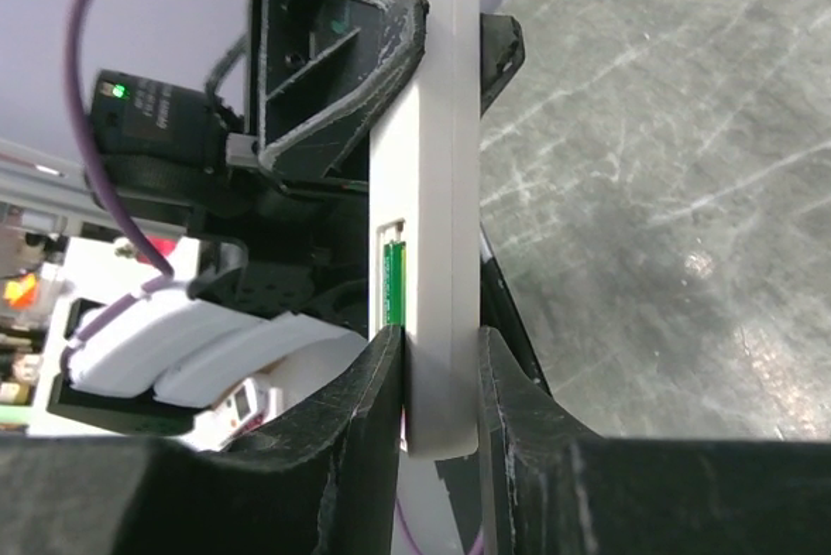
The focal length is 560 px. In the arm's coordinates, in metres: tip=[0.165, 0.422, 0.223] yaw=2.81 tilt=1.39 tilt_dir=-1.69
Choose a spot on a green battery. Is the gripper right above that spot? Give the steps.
Green battery: pixel (397, 283)
Where the gripper would land: (773, 418)
Offset right in the image ≈ -0.001 m
Offset up in the image ≈ 0.013 m
Image right, in the arm's axes = (cos(yaw), sin(yaw)) = (cos(2.81), sin(2.81)) = (-0.946, 0.326)
Image up, in the arm's axes = (-sin(yaw), cos(yaw)) = (-0.326, -0.946)
Move = offset right × image right + offset up × image up = -0.001 × (-0.946, 0.326) + 0.013 × (-0.326, -0.946) = (-0.003, -0.013) m
Goal = tip + move = (0.165, 0.422) + (-0.003, -0.013) = (0.162, 0.409) m
Distance to move = √((-0.003)² + (-0.013)²) = 0.013 m
Lined up (within 0.02 m)? 0.013 < 0.02, so yes
